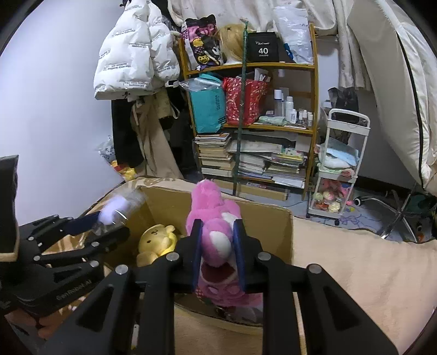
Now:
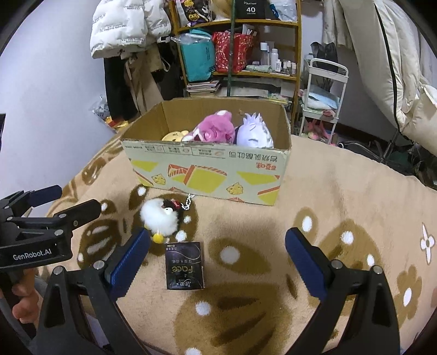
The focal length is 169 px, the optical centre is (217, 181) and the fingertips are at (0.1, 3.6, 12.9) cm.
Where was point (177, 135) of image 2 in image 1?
[157, 234]
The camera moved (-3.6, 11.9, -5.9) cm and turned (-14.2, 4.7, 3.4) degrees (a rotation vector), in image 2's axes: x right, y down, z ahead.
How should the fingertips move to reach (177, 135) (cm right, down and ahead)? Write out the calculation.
Match in image 1: (157, 234)
Lens distortion: too large to triangulate
Depth by eye ~ 30.1 cm
Right of the camera ~ -7.6 cm
Down from the camera ~ -8.6 cm
Offset = (right, down, depth) - fingertips = (-7.6, -8.6, 30.1) - (0.1, 3.6, 12.9) = (-7.7, -12.2, 17.2) cm
Is that point where the fingertips would close? no
